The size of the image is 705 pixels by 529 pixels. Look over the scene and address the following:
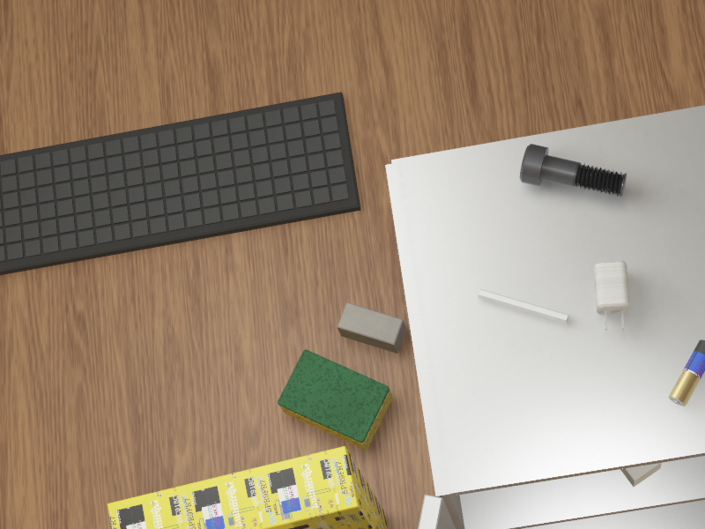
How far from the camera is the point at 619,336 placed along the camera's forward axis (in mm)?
1311

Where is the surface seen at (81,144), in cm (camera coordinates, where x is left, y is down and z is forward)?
(28.5, -12.7, 182.5)

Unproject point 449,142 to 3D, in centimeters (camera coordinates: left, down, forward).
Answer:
(-10.0, -12.6, 178.8)

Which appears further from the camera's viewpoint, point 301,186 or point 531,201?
point 301,186

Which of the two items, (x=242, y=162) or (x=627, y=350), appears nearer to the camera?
(x=627, y=350)

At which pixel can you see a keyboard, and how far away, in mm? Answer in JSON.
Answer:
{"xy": [176, 183], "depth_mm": 1794}

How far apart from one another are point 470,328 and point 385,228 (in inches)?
17.79

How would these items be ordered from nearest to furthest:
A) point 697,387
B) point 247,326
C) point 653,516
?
point 697,387
point 653,516
point 247,326

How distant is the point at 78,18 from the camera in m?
1.889

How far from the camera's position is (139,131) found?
5.976ft

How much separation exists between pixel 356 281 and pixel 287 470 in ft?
1.265

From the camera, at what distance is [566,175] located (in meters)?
1.331

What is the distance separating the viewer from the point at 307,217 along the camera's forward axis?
1772mm

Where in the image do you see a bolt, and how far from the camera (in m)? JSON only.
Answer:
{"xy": [567, 172], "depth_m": 1.331}

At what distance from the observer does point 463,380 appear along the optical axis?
1.315 metres

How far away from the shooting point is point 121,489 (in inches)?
67.56

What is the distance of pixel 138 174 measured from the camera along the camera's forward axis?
1803mm

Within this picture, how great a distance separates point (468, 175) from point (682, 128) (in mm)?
171

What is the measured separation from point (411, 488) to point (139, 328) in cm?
32.5
